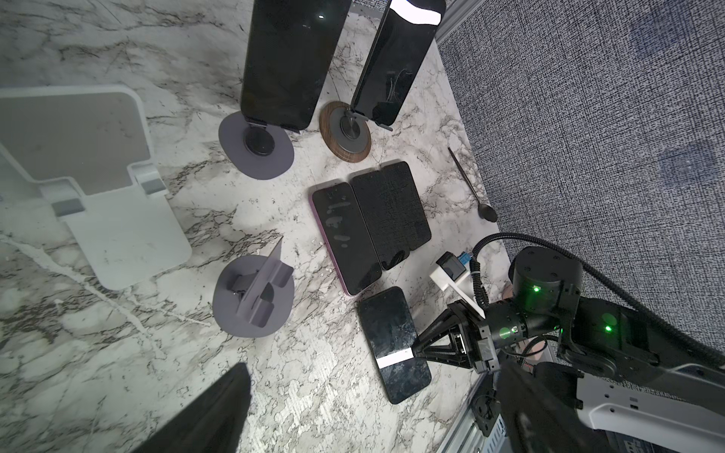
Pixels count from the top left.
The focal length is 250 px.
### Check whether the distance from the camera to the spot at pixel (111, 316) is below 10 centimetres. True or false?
false

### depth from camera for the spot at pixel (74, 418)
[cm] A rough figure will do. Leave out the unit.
19

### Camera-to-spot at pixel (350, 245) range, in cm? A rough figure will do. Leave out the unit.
36

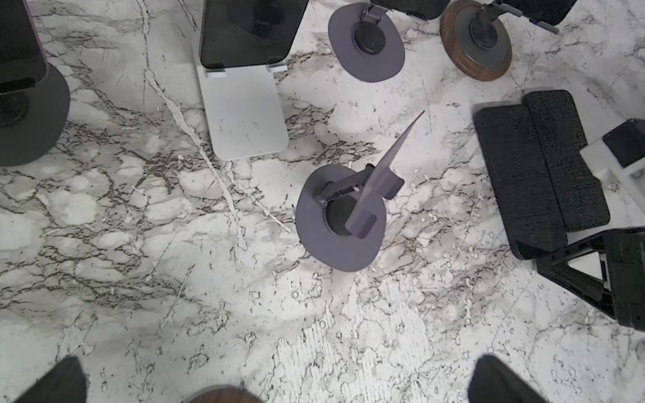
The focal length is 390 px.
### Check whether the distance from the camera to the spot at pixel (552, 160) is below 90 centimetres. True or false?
true

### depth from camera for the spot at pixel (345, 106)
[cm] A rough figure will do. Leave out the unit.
37

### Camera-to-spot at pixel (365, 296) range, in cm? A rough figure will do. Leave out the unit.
34

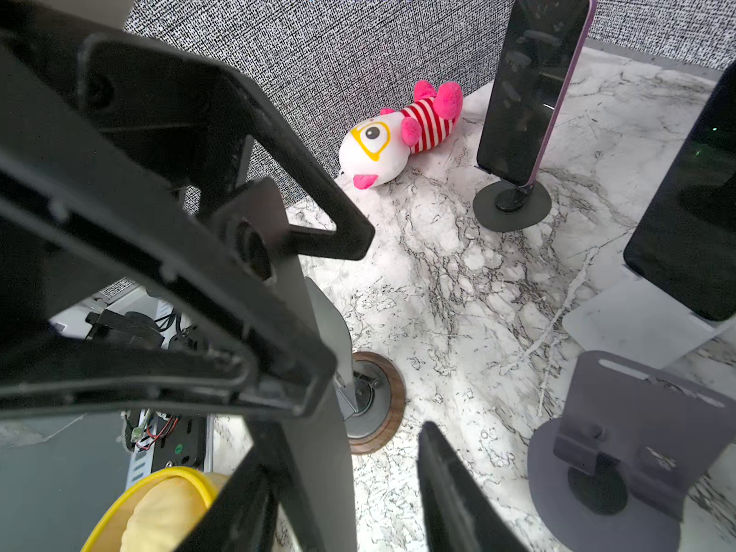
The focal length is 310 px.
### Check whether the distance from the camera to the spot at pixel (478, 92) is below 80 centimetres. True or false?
true

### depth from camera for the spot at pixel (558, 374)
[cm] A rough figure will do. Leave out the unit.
28

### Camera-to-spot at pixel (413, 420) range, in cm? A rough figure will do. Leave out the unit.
30

